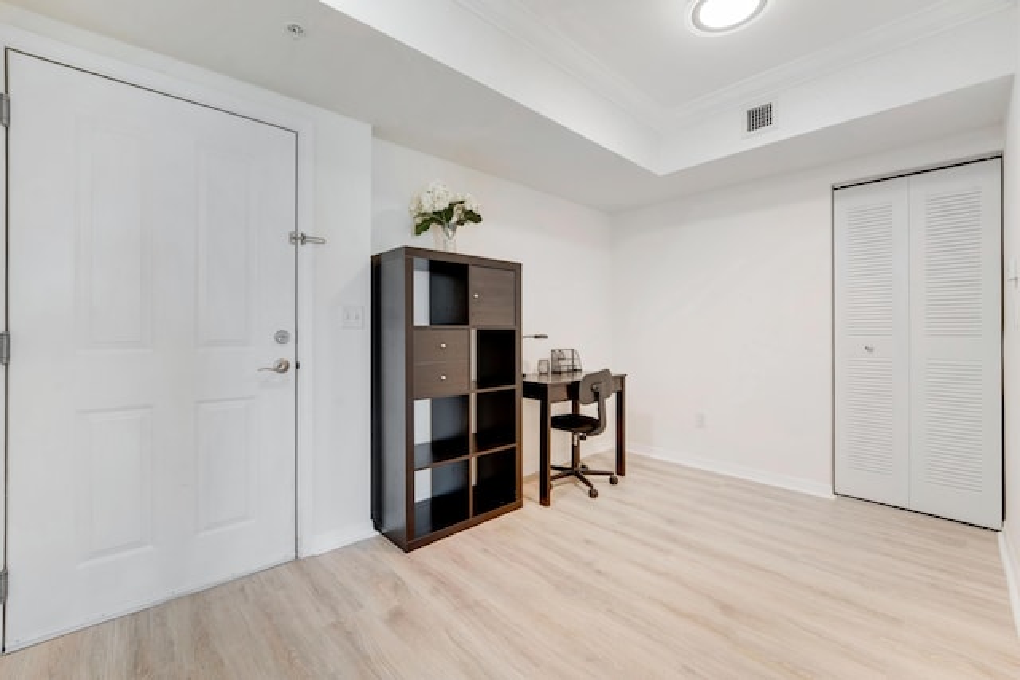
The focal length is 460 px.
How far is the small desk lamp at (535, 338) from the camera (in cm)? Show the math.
Edge pixels: (524, 334), (524, 375)
Physical size ≈ 32.6 cm
Size in the image = 375 - 334 = 41 px
Distance from the camera = focal length * physical size / size in the image = 460 * 32.6 / 41 = 365.8 cm
